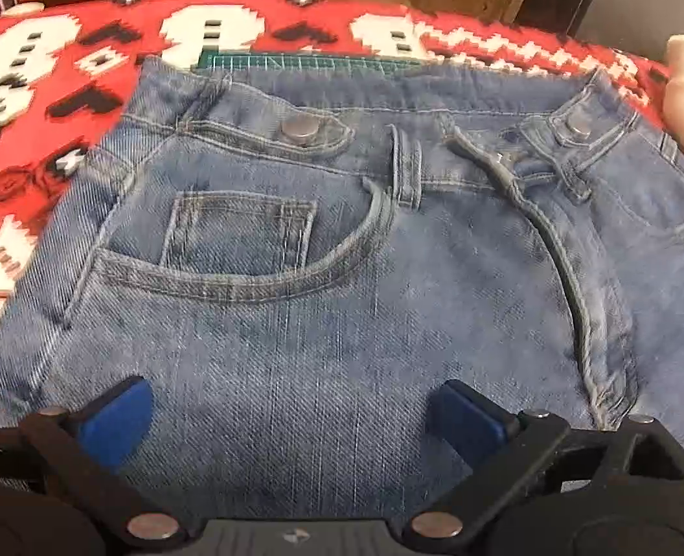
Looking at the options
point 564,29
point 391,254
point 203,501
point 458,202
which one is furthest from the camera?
point 564,29

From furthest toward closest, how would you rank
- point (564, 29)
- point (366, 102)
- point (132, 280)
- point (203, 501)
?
point (564, 29)
point (366, 102)
point (132, 280)
point (203, 501)

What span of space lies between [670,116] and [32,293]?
17.94 inches

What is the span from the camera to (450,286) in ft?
0.612

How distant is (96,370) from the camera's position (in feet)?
0.481

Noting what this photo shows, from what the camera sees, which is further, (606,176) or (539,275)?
(606,176)

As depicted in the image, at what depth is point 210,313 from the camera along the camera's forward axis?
165 millimetres

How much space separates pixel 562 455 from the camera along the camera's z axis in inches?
3.42

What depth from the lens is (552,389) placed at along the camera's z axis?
0.562ft

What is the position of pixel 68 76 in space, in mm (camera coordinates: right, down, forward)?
(-161, -121, 236)

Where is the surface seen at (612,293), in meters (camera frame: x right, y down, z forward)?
(0.127, 0.008, 0.201)

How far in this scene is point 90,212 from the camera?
6.79 inches

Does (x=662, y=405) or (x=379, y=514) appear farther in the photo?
(x=662, y=405)

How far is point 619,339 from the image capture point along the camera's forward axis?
188mm

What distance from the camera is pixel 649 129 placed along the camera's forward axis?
0.285 metres

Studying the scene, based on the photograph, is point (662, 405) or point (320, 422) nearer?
point (320, 422)

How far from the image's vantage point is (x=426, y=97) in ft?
0.835

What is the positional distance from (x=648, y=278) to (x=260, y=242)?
0.193m

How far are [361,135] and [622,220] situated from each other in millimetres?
148

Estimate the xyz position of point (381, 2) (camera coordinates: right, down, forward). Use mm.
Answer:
(131, -809, 1255)

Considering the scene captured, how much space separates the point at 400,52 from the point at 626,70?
24.7 cm

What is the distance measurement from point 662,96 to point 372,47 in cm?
29.4

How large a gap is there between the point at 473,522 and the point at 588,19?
5.147 ft
